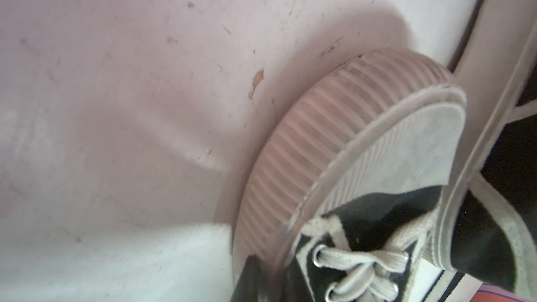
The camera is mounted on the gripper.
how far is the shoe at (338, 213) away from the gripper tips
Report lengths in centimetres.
About 4 centimetres.
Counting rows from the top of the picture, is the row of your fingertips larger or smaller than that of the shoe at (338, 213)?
The row number is larger for the fingertips.
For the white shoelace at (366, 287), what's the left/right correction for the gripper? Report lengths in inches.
Something like 2 inches to the right.
